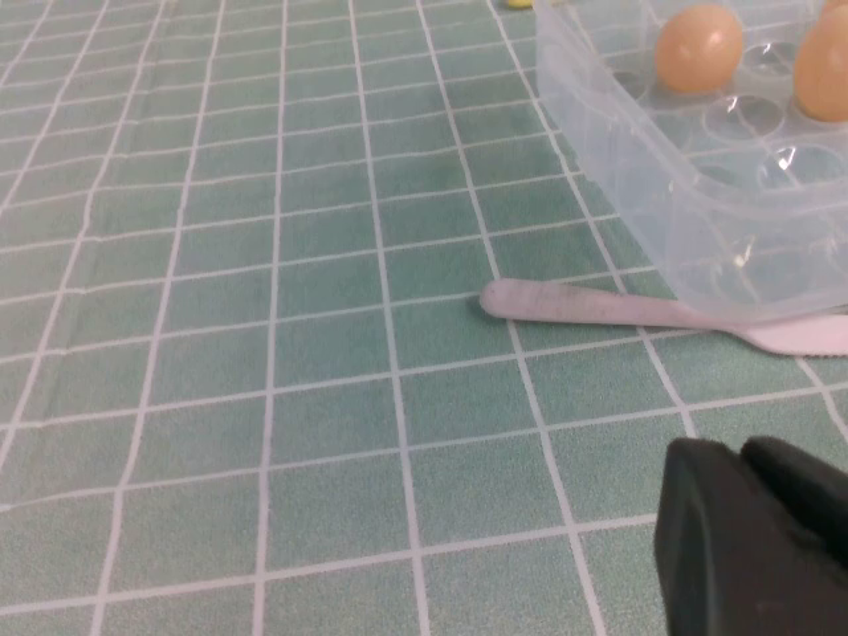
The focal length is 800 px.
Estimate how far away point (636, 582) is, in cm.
22.9
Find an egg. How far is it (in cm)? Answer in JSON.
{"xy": [702, 40], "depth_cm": 40.8}
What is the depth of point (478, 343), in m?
0.307
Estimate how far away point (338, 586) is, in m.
0.239
